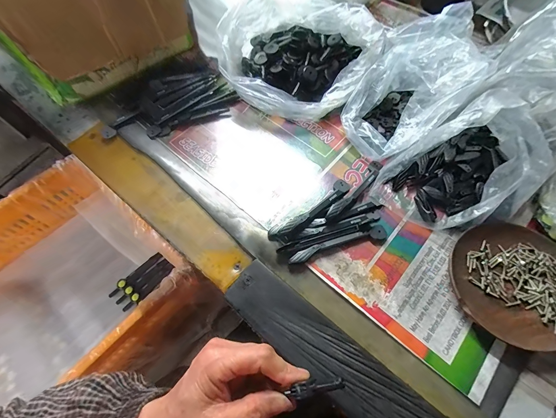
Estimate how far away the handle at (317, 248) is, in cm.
28.7
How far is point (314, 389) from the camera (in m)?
0.205
